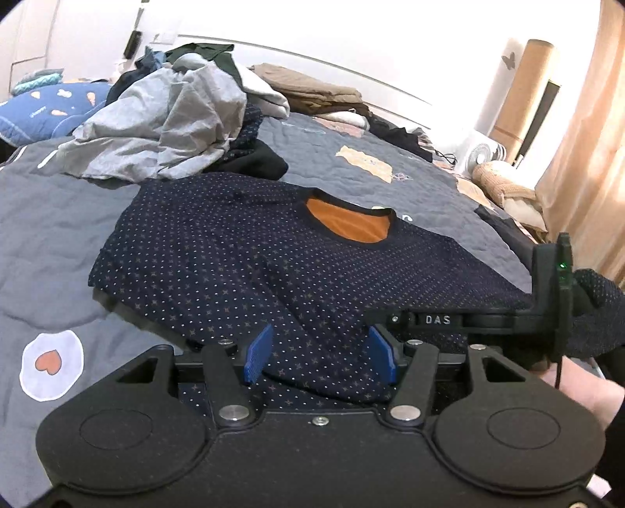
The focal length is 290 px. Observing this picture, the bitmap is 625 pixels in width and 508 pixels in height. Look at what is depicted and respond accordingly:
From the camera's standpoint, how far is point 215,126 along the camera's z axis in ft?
1.324

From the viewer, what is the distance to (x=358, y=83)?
59.37 inches

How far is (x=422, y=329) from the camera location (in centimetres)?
20.7

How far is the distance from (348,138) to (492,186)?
3.260 ft

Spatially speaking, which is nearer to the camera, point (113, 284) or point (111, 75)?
point (113, 284)

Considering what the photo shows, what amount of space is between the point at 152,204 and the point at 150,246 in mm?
89

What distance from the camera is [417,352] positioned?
9.5cm

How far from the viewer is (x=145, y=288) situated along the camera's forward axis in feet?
0.724

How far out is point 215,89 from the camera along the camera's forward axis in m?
0.377

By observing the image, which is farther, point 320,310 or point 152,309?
point 320,310

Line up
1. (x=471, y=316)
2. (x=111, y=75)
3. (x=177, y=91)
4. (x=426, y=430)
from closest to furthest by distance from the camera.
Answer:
(x=426, y=430), (x=471, y=316), (x=177, y=91), (x=111, y=75)

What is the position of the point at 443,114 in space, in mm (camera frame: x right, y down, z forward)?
(850, -999, 1729)

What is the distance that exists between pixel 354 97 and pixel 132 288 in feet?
4.943

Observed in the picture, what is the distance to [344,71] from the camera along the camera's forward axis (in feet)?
4.774

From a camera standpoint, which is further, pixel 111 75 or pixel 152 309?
pixel 111 75

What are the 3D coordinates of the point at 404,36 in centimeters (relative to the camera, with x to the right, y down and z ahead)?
(52.5, -138.4, 138.1)

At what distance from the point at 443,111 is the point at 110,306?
2116 mm

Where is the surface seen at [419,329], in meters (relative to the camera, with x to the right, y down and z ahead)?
(0.075, 0.054, 0.209)

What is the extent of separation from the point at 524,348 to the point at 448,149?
2063mm

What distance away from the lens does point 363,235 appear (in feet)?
1.464

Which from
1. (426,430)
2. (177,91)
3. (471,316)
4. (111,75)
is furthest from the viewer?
(111,75)

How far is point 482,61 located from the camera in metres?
1.527

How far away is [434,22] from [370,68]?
619mm
